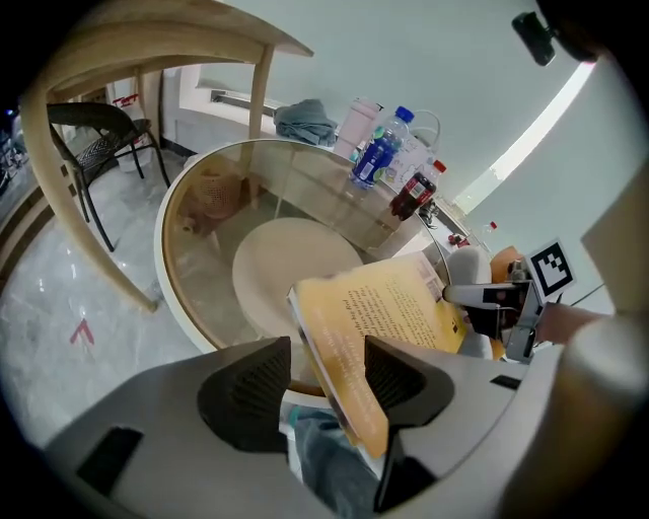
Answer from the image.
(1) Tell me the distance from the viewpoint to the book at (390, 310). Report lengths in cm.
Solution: It's roughly 17.2 centimetres from the lens.
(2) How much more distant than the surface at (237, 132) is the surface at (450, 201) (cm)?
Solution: Looks like 14.1 centimetres.
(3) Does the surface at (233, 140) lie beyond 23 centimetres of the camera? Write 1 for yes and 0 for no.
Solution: 1
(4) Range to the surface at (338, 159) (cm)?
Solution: The surface at (338, 159) sits about 45.0 centimetres away.
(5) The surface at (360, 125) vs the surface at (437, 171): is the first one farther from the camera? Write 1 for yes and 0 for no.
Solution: 1
